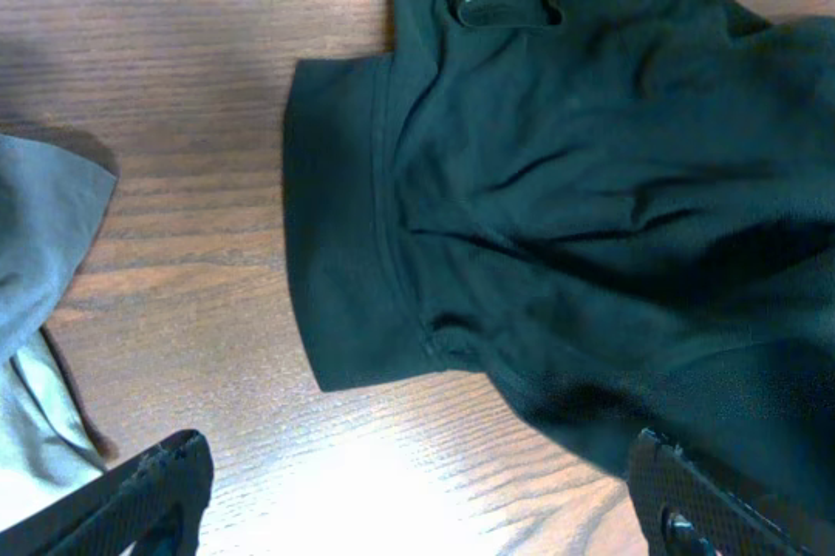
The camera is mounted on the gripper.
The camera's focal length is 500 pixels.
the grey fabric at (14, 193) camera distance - 0.210 m
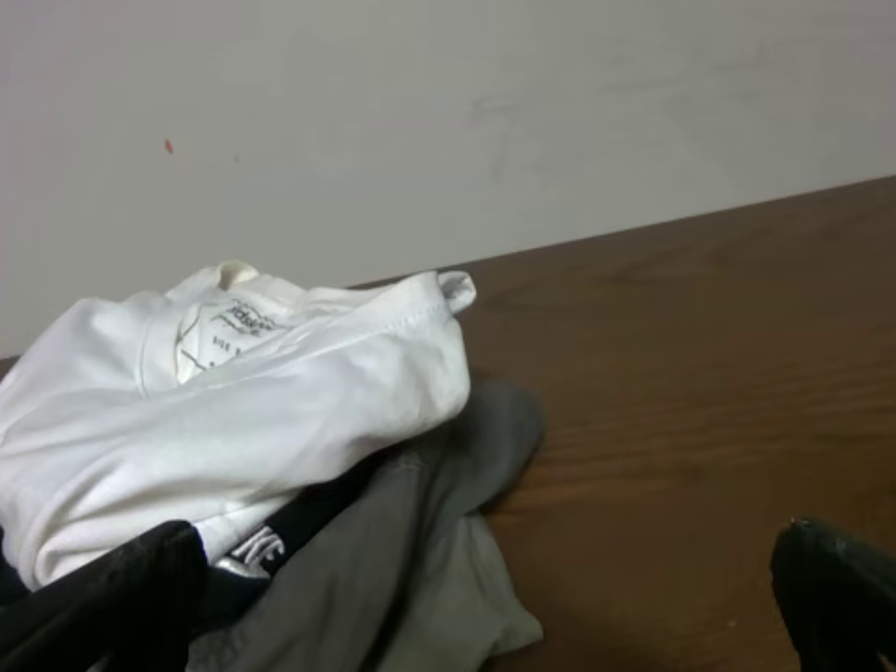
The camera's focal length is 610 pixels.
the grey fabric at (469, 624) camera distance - 0.243 m
